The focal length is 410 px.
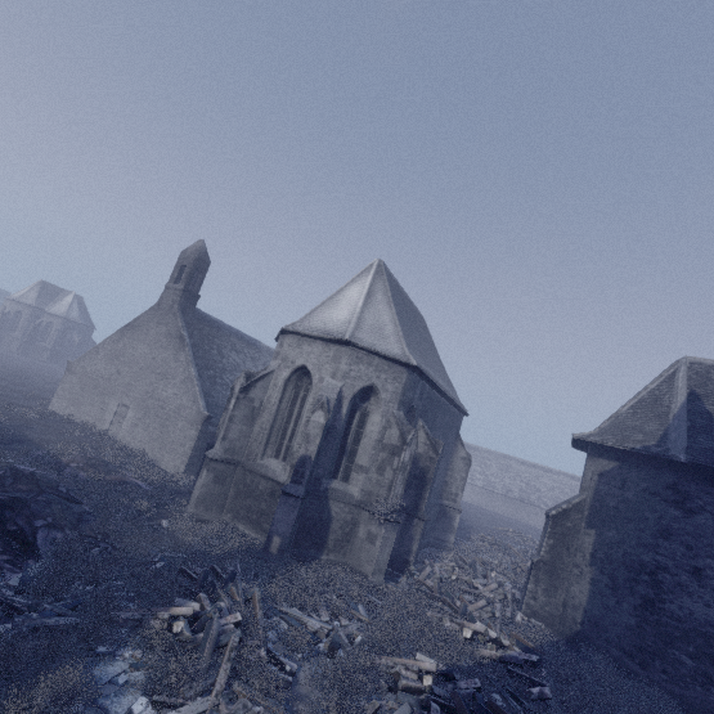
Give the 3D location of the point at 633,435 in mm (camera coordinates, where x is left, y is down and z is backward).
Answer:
(-10181, 2923, -15588)

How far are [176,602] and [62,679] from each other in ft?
9.45

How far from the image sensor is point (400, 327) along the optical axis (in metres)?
16.6

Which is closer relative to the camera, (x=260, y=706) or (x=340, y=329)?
(x=260, y=706)

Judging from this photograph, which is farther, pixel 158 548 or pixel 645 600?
pixel 645 600

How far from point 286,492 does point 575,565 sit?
450 inches

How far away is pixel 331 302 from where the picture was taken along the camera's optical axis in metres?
16.7

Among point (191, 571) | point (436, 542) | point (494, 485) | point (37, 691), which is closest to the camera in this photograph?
point (37, 691)

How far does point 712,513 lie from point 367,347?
39.2ft

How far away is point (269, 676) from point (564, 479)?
2687 inches

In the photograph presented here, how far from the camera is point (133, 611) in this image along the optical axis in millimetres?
7533

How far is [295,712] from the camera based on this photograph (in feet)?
22.3

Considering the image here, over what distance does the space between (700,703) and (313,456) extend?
1307 cm

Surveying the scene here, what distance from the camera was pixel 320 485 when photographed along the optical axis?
14019mm

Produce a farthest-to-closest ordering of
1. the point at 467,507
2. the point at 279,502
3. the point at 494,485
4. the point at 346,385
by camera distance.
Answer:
1. the point at 494,485
2. the point at 467,507
3. the point at 346,385
4. the point at 279,502

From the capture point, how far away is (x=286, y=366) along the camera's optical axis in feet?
50.3

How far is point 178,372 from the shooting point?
2228cm

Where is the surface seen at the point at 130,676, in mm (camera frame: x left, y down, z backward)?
(3509, 4934, -6236)

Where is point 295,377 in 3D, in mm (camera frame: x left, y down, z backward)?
(2358, 796, -15403)

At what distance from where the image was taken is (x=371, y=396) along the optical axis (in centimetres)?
1523

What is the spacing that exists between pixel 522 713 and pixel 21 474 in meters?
13.9

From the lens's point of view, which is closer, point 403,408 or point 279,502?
point 279,502

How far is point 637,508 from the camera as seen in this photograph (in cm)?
1450
